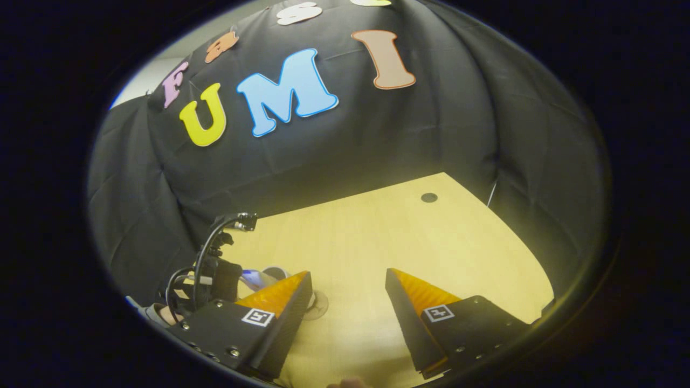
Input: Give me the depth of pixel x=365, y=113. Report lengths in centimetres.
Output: The depth is 49.6 centimetres.
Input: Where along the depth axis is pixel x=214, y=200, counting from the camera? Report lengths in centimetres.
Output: It's roughly 72.5 centimetres from the lens.
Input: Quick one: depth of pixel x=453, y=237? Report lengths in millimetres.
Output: 342 millimetres.
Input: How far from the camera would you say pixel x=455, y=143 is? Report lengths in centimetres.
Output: That's 51.1 centimetres.
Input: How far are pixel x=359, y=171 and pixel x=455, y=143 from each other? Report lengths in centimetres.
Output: Somewhere around 38.1 centimetres.
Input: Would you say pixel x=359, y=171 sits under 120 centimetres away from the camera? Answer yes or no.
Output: Yes.
